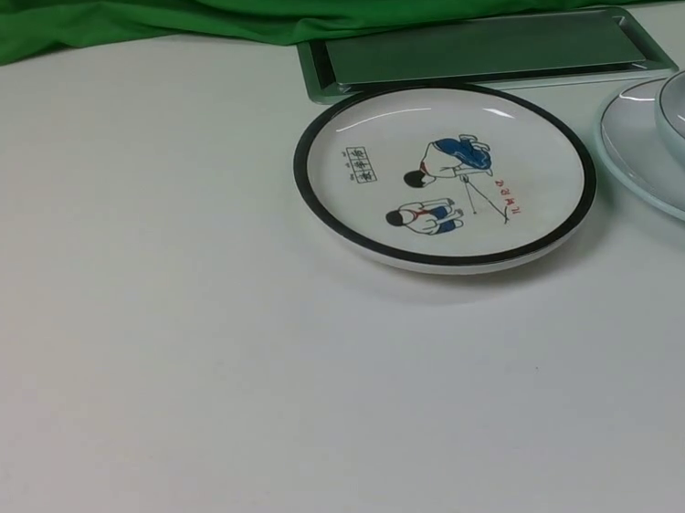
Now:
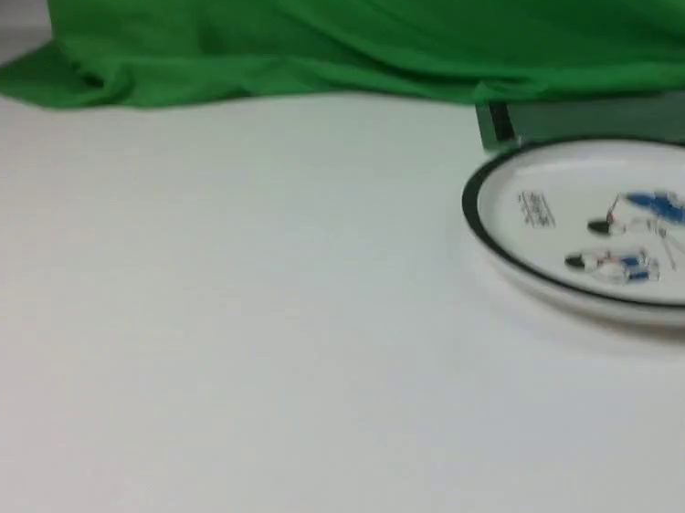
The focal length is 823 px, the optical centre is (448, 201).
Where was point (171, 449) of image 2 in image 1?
[70, 435]
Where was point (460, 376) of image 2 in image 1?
[306, 336]
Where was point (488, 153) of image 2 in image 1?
[312, 103]
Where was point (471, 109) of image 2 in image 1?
[293, 50]
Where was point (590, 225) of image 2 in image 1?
[406, 176]
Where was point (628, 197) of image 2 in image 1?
[437, 145]
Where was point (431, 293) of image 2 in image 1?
[274, 258]
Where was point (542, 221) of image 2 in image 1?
[366, 176]
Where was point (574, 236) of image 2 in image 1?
[393, 190]
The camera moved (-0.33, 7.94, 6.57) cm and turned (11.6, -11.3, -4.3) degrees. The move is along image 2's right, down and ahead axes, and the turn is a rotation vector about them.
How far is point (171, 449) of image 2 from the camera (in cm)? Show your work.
Match in image 1: (70, 435)
Lens distortion: small
With the camera's turn undone = (70, 435) rotated by (-11.6, 11.3, 4.3) degrees = (210, 580)
Parallax in y = 580 - 449 = 131 px
Pixels from centre = 580 - 201 = 379 px
Depth = (focal length × move down - pixels from centre × move ahead) / parallax = (823 × 7.94 - 379 × 6.57) / 131 = (6534.62 - 2490.03) / 131 = 4044.59 / 131 = 30.9 cm
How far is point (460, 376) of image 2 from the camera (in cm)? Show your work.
Match in image 1: (306, 336)
Lens distortion: small
With the camera's turn undone = (306, 336) rotated by (-11.6, 11.3, 4.3) degrees = (450, 507)
Parallax in y = 507 - 376 = 131 px
Pixels from centre = 507 - 201 = 306 px
Depth = (focal length × move down - pixels from centre × move ahead) / parallax = (823 × 7.94 - 306 × 6.57) / 131 = (6534.62 - 2010.42) / 131 = 4524.2 / 131 = 34.5 cm
